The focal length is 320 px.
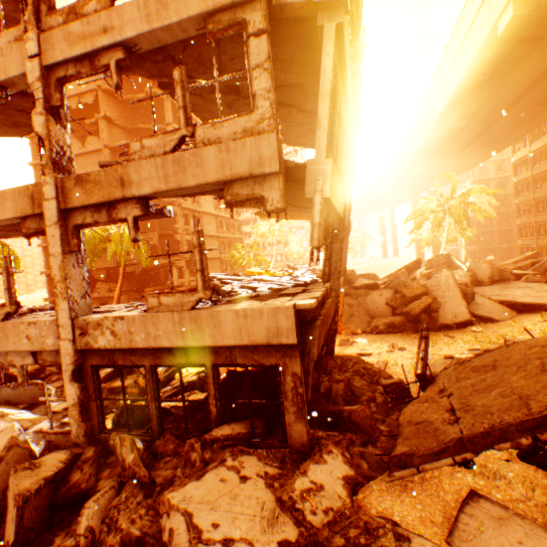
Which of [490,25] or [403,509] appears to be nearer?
[403,509]

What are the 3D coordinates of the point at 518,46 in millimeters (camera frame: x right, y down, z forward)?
(14695, -13655, 18746)

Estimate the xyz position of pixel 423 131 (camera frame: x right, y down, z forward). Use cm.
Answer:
(1580, -1502, 3317)

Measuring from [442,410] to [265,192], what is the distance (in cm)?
489

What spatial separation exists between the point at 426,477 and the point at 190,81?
419 inches

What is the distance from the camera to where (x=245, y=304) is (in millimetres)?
6357

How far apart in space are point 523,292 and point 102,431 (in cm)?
1989

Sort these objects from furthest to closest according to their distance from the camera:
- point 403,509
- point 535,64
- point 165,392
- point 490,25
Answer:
point 535,64 → point 490,25 → point 165,392 → point 403,509

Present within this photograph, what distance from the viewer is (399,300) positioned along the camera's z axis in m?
16.1

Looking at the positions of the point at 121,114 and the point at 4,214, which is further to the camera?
the point at 121,114

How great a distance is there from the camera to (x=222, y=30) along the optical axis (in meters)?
5.62

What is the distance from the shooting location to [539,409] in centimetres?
451

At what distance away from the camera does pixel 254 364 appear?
602cm

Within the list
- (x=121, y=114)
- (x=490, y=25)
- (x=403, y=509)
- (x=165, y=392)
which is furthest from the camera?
(x=121, y=114)

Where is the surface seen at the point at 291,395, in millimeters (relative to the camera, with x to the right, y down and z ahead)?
(322, 2204, 5824)

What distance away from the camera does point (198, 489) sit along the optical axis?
4646 millimetres

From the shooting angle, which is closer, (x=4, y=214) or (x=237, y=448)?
(x=237, y=448)

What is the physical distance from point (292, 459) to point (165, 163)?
5.90m

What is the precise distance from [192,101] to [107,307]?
21.3 feet

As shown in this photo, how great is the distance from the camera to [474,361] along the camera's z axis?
6625mm

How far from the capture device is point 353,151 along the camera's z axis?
14360 mm

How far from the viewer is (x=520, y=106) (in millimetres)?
27430

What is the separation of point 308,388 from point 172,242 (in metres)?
40.3
